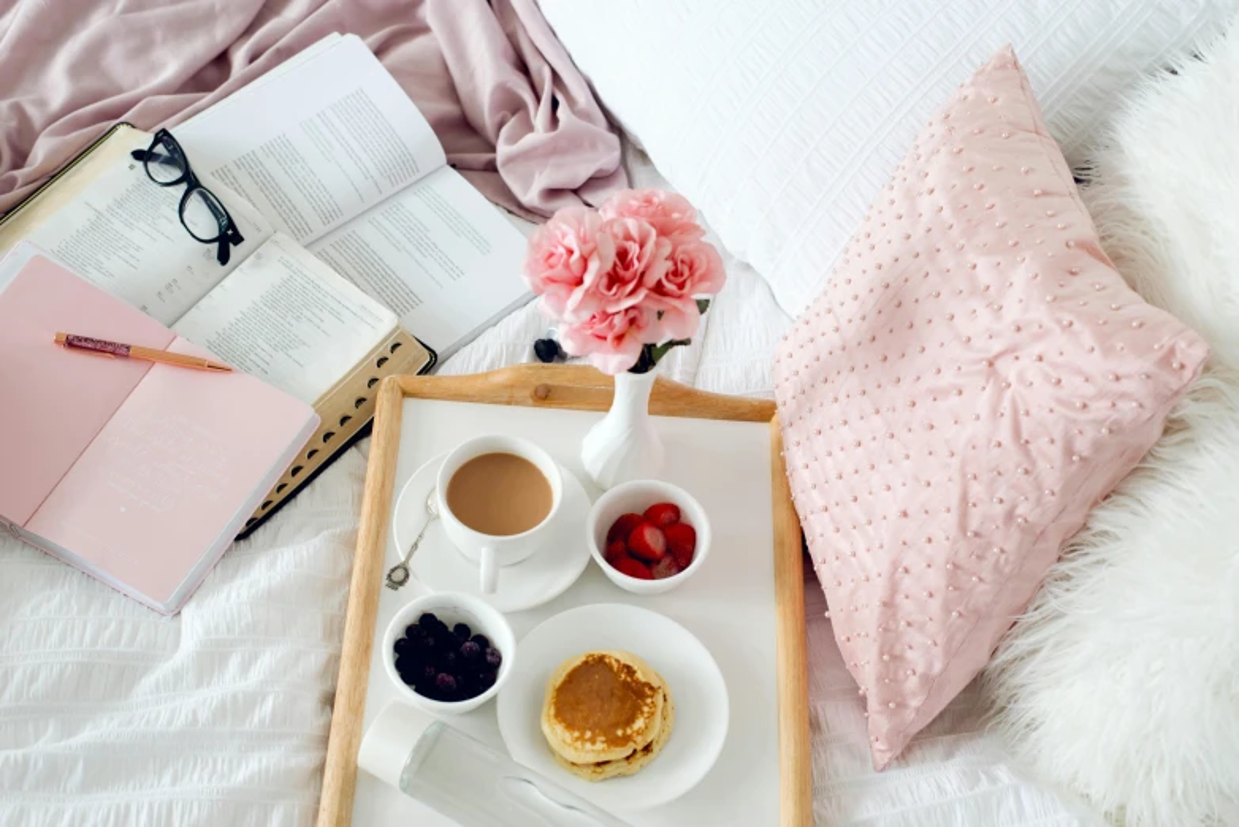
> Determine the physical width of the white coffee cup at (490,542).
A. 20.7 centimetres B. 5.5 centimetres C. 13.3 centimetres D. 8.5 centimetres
D
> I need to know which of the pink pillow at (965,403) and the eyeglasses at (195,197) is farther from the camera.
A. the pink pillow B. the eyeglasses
B
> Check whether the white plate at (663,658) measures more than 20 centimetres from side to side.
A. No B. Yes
A
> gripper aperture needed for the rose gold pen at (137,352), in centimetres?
1.0 centimetres
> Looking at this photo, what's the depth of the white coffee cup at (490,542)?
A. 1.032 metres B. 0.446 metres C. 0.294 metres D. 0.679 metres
A
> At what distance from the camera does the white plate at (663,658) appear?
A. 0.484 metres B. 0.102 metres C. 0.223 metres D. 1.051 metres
D
